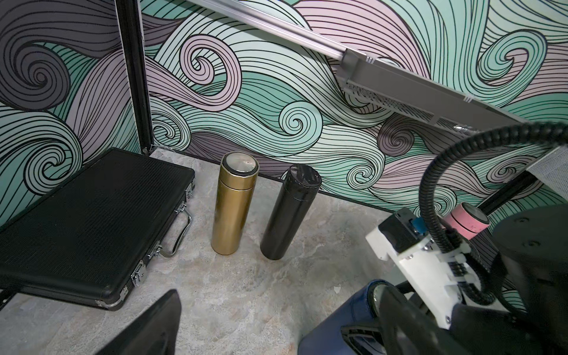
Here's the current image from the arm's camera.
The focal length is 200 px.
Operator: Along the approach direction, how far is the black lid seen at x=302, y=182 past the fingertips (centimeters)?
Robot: about 23.1 cm
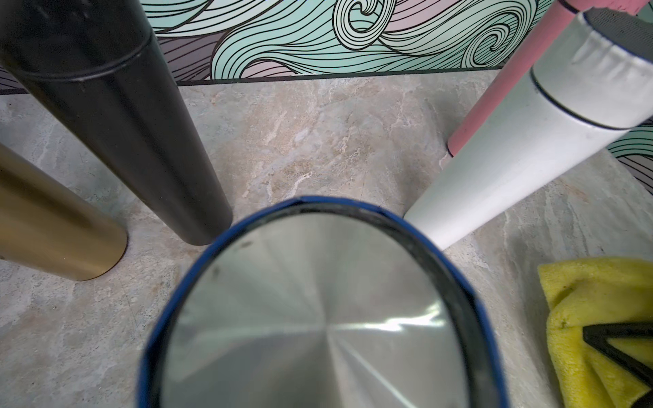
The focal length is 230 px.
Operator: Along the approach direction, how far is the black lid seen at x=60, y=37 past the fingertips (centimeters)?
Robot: about 4.7 cm
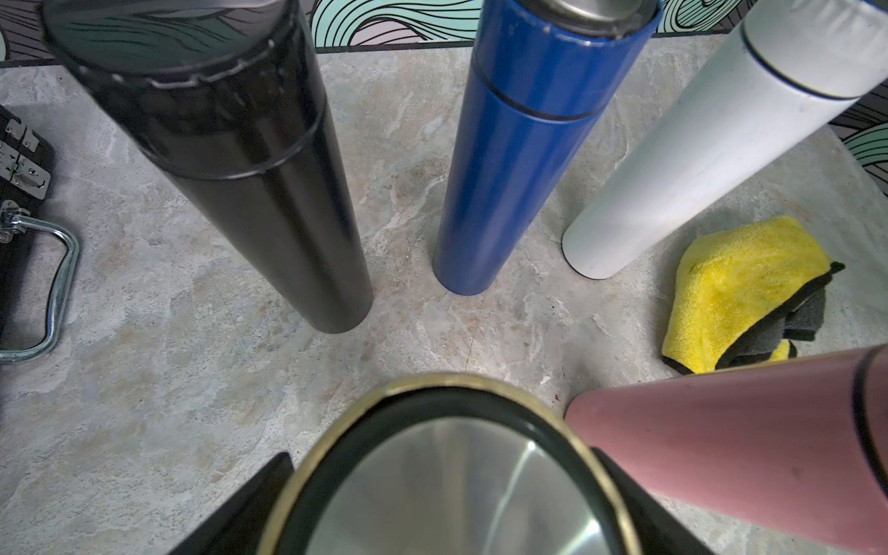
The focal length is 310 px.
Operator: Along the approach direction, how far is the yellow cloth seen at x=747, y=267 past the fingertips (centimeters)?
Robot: about 19.7 cm
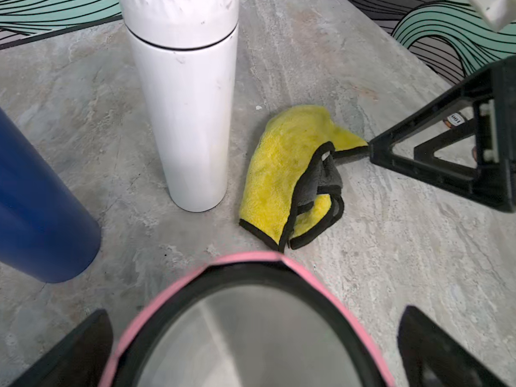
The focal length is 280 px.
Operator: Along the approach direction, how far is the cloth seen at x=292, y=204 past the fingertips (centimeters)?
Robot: about 17.3 cm
